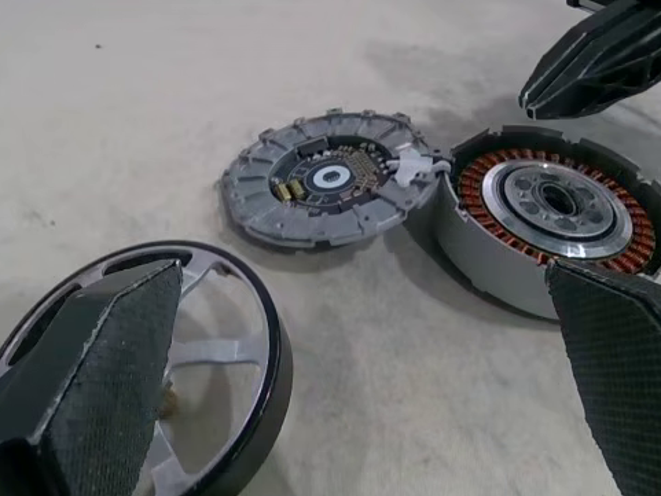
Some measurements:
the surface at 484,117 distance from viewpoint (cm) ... 30.7
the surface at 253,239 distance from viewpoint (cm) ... 22.1
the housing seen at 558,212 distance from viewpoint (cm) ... 21.6
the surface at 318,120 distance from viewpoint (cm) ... 26.4
